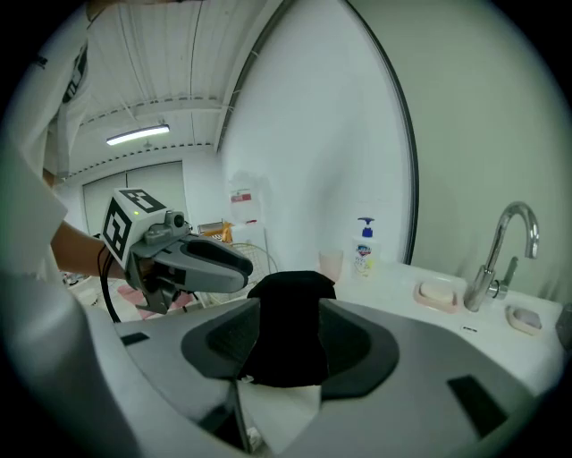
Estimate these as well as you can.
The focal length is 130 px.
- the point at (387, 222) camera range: 37.1 cm
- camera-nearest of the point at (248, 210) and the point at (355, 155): the point at (355, 155)
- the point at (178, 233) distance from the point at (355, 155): 54.8 cm
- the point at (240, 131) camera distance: 144.7 cm
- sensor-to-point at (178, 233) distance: 15.6 cm
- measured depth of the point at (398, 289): 30.2 cm
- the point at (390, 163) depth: 32.2 cm
